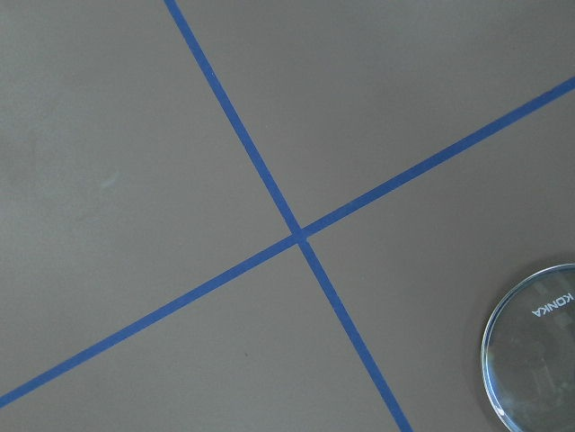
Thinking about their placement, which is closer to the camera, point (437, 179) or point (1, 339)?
point (437, 179)

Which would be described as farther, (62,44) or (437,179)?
(62,44)

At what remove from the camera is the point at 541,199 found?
1.250 feet

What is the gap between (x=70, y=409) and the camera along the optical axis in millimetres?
418

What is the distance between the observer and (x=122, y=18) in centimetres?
43.0

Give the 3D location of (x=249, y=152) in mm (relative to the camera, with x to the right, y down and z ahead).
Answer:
(-38, -64, 411)

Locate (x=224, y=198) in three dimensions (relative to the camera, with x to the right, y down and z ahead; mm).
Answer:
(-62, -19, 411)

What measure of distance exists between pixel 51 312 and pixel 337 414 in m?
0.302

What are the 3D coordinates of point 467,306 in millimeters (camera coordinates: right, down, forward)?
(166, 82, 384)

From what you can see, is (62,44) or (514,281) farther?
(62,44)

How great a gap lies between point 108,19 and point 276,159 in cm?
23.1

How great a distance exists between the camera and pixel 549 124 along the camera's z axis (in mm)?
383

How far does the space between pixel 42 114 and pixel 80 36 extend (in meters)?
0.091

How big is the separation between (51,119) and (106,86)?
6.8 centimetres

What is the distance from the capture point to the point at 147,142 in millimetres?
422

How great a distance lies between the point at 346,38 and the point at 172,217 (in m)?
0.244

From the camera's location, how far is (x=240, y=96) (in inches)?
16.30

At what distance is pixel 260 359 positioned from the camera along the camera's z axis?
401 millimetres

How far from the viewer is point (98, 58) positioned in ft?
1.414

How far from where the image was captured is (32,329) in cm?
42.6

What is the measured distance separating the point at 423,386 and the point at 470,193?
184mm
